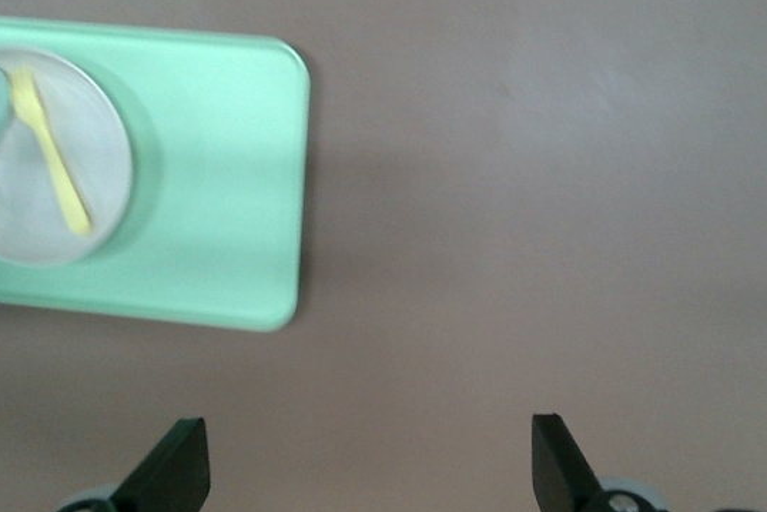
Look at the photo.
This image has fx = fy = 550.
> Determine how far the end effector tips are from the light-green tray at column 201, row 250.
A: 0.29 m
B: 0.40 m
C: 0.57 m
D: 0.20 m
B
